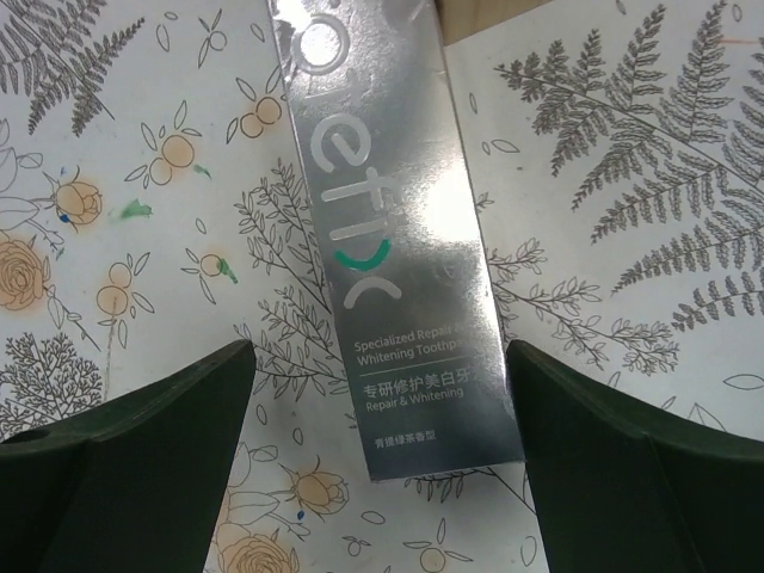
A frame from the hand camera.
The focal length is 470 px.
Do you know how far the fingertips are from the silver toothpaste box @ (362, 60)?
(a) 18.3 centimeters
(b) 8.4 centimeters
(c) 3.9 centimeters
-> b
